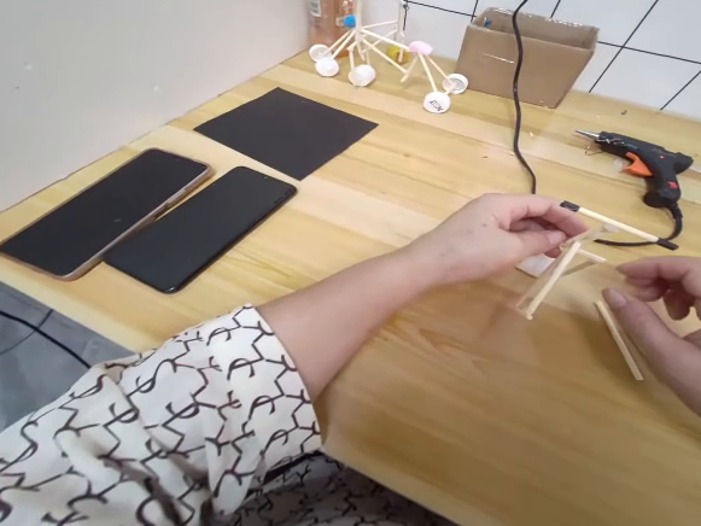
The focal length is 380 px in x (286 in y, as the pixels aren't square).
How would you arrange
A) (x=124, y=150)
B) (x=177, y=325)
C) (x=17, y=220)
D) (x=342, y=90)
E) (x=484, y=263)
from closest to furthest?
(x=484, y=263), (x=177, y=325), (x=17, y=220), (x=124, y=150), (x=342, y=90)

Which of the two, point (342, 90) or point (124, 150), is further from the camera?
point (342, 90)

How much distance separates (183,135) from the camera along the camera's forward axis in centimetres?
39.9

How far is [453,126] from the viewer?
40.3cm

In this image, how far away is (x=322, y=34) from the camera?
0.446m

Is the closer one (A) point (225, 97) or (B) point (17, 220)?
(B) point (17, 220)

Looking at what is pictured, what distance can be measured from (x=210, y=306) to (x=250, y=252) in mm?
61

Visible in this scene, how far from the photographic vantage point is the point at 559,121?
410 millimetres

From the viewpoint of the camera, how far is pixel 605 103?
43.1 centimetres

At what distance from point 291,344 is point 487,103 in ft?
1.398

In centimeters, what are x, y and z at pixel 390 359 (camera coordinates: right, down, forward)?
(2.9, 8.6, 28.6)

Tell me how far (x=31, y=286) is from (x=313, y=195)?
229 mm

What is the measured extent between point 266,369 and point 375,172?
9.91 inches

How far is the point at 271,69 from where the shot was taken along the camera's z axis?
45.9 centimetres

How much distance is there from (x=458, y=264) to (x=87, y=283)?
28.0 centimetres

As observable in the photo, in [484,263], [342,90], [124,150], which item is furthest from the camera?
[342,90]

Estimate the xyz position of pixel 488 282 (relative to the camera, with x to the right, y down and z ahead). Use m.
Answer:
(0.111, 0.021, 0.307)

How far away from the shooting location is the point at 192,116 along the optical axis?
422 mm

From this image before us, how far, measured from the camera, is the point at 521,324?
0.962 feet

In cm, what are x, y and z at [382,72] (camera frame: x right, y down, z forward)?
(4.2, -35.1, 46.7)

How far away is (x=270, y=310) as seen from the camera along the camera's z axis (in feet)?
0.777

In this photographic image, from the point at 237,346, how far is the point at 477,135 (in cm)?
36.5
